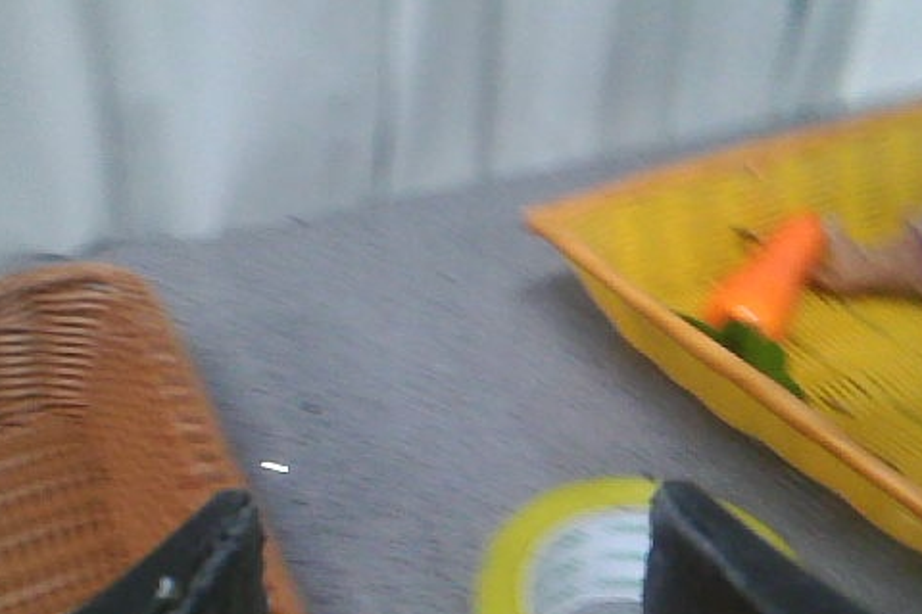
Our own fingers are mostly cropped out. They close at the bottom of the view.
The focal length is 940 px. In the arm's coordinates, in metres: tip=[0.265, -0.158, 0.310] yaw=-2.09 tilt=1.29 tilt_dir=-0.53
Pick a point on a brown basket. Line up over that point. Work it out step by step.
Brown basket: at (31, 438)
Spot straight below the gripper: below the picture
Error right in the picture ~ -0.167 m
Error up in the picture ~ 0.225 m
Picture right, in the arm's axes = (cos(yaw), sin(yaw)) = (cos(-2.09), sin(-2.09)) = (-0.496, -0.868)
Picture up, in the arm's axes = (-sin(yaw), cos(yaw)) = (0.868, -0.496)
Move = error right * picture right + error up * picture up = -0.167 * (-0.496, -0.868) + 0.225 * (0.868, -0.496) = (0.278, 0.033) m
Target = tip + move = (0.265, -0.158) + (0.278, 0.033) = (0.543, -0.125) m
Distance to move = sqrt(0.278**2 + 0.033**2) = 0.280 m
Lined up already (within 0.02 m)? 0.280 >= 0.02, so no
